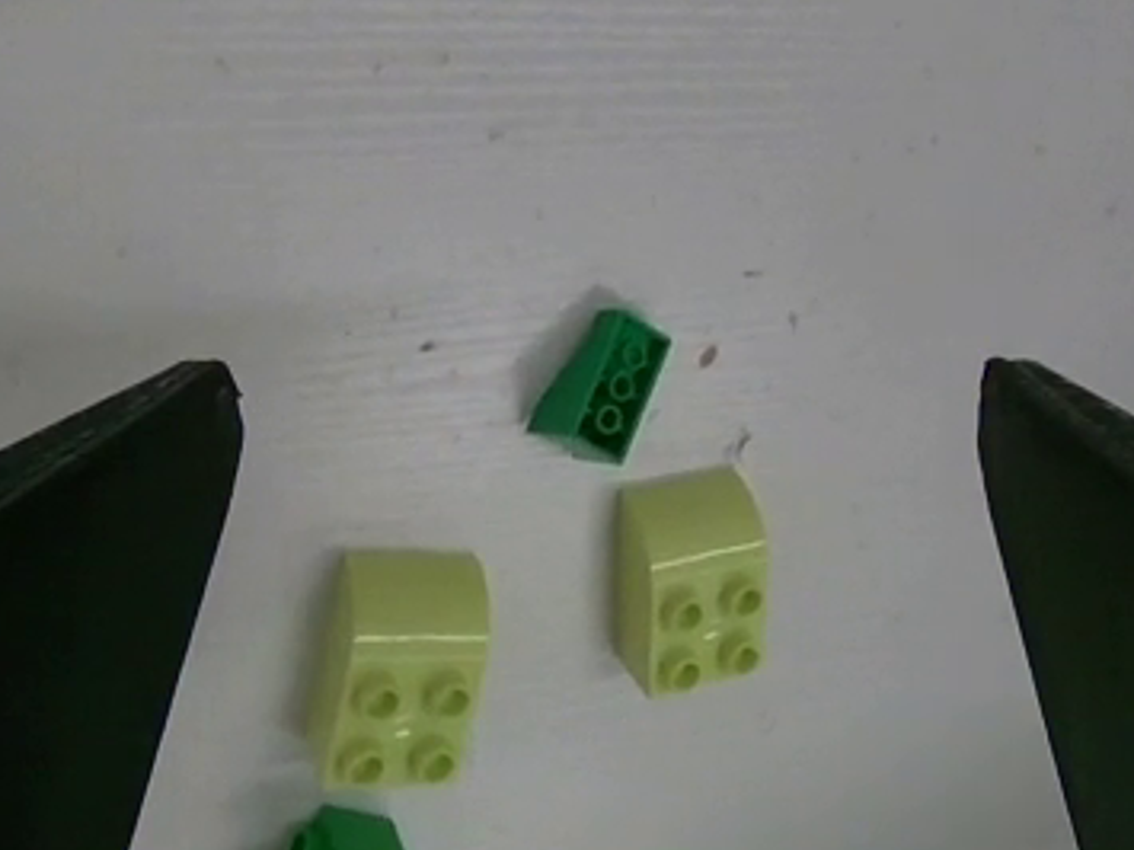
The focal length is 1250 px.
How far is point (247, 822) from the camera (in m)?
0.283
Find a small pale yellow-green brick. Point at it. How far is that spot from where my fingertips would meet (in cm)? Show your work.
Where the fingertips would meet: at (598, 387), depth: about 14.9 cm
Small pale yellow-green brick: at (394, 704), depth: about 26.7 cm
Ahead = object depth - fingertip depth = 26.7 - 14.9 = 11.8 cm
Right of the fingertips: about -4.8 cm
Down from the fingertips: about 8.1 cm
Straight-line distance = sqrt(ahead^2 + right^2 + down^2) = sqrt(11.8^2 + (-4.8)^2 + 8.1^2) = 15.1 cm
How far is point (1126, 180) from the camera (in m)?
0.349
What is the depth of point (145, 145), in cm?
23.7
